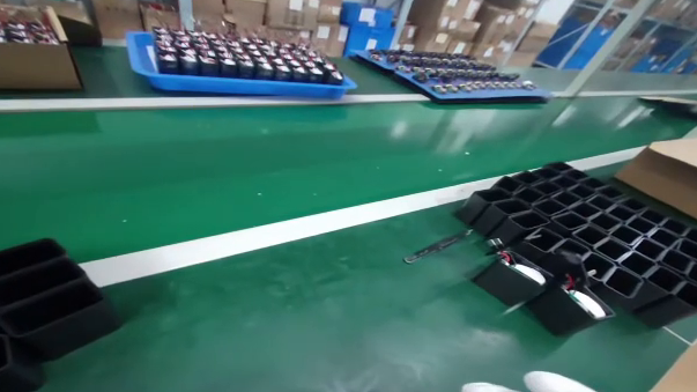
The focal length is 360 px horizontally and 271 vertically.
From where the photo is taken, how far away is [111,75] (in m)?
0.725

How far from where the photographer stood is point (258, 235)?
39.6cm

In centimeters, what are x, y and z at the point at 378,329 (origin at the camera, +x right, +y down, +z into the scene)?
(2.8, 16.2, 31.1)

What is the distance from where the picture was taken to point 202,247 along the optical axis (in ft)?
1.171

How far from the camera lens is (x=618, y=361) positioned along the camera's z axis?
0.340m

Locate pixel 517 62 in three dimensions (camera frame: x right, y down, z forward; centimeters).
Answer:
(200.3, -204.4, 484.8)

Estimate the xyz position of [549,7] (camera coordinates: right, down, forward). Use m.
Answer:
(2.154, -2.614, 4.527)

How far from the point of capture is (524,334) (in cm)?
34.6

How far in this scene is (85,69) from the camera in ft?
2.356

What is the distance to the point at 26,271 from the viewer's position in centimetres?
23.5

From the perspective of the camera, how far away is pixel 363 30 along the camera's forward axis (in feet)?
11.130

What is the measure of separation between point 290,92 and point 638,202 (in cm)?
67.2

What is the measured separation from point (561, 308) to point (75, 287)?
1.478ft

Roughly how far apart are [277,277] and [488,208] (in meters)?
0.296

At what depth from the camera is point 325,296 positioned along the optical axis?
0.336 metres
